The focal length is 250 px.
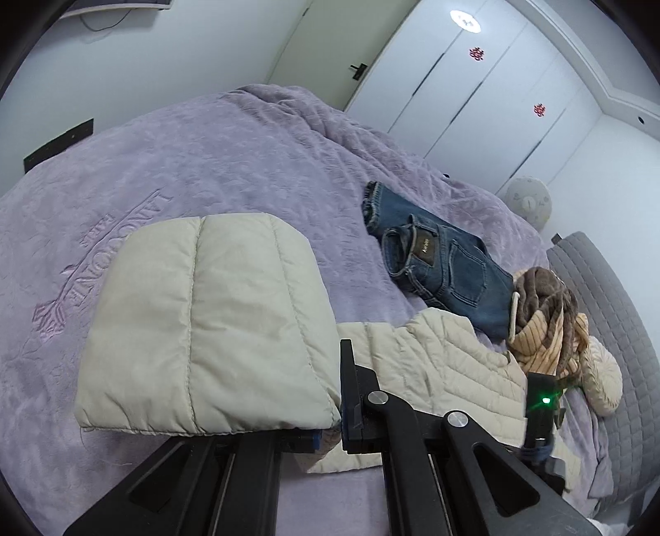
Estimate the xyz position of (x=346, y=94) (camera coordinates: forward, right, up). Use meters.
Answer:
(2.017, 0.136, 1.851)

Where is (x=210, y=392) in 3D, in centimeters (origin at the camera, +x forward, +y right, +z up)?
(6.3, -3.5, -3.2)

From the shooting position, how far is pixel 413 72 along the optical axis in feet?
4.800

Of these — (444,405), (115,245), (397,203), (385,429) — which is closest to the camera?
(385,429)

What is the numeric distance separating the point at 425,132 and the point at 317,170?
1815 millimetres

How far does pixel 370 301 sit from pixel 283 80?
2779 mm

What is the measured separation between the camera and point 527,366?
472mm

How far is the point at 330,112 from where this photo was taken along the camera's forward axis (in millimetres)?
780

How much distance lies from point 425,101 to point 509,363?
208.4 cm

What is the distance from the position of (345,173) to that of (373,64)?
177.8 cm

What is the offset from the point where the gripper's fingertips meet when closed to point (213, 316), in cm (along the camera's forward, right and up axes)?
(-4.8, -4.2, 2.2)

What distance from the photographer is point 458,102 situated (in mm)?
1527

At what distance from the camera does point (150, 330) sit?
0.072 meters

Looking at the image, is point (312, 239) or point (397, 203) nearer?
point (312, 239)

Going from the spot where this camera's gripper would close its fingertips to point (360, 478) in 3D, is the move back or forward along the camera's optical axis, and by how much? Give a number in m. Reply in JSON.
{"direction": "forward", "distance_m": 0.072}

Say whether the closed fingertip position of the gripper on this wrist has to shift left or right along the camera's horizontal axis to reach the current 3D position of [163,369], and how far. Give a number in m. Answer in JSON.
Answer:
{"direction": "left", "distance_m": 0.052}

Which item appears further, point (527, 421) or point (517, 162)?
point (517, 162)

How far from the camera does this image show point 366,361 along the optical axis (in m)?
0.261

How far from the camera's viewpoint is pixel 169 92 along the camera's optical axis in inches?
21.10

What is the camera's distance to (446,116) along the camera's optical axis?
5.405 ft

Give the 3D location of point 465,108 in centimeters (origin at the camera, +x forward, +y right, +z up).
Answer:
(154.1, 110.9, 144.0)

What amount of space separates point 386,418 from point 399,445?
1.2cm

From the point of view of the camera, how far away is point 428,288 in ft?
1.414

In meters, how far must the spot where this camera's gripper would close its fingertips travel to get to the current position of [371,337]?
0.153

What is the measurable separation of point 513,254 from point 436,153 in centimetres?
158.3

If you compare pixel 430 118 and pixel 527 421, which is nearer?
pixel 527 421

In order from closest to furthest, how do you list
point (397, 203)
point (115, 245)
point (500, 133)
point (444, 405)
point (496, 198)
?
1. point (115, 245)
2. point (444, 405)
3. point (397, 203)
4. point (496, 198)
5. point (500, 133)
